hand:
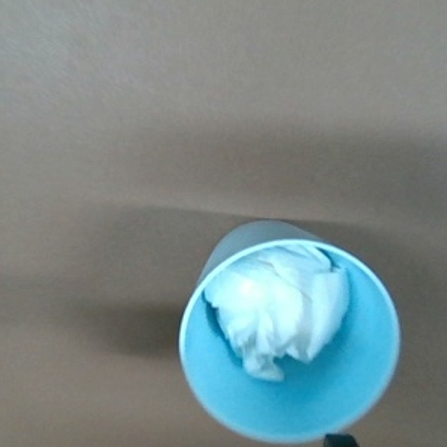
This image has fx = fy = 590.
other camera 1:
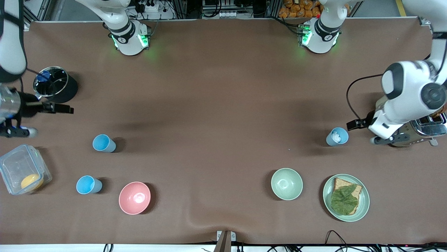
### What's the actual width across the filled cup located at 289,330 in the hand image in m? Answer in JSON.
{"result_m": 0.092}

